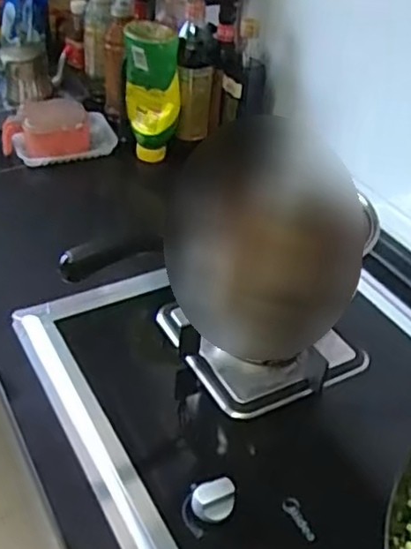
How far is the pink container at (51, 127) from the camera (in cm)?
115.0
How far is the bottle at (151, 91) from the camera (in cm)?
109.5
